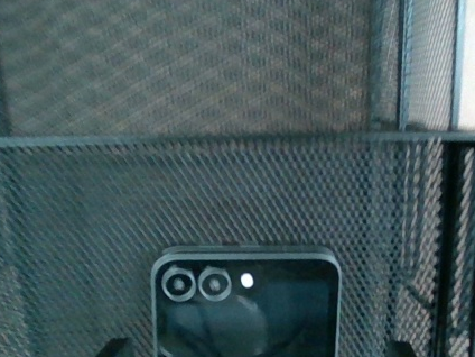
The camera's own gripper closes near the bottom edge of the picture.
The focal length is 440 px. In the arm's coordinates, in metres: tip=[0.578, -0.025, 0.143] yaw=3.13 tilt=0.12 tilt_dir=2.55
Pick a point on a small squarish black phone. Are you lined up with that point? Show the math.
Small squarish black phone: pixel (245, 355)
Where the gripper would land: (263, 339)
Error right in the picture ≈ -0.007 m
Error up in the picture ≈ -0.007 m
Picture right, in the arm's axes = (cos(yaw), sin(yaw)) = (cos(3.13), sin(3.13)) = (-1.000, 0.012)
Picture up, in the arm's axes = (-sin(yaw), cos(yaw)) = (-0.012, -1.000)
Move = error right * picture right + error up * picture up = -0.007 * (-1.000, 0.012) + (-0.007) * (-0.012, -1.000) = (0.007, 0.007) m
Goal = tip + move = (0.578, -0.025) + (0.007, 0.007) = (0.585, -0.018) m
Distance to move = sqrt(0.007^2 + 0.007^2) = 0.010 m
Lined up (within 0.02 m)? 0.010 < 0.02, so yes
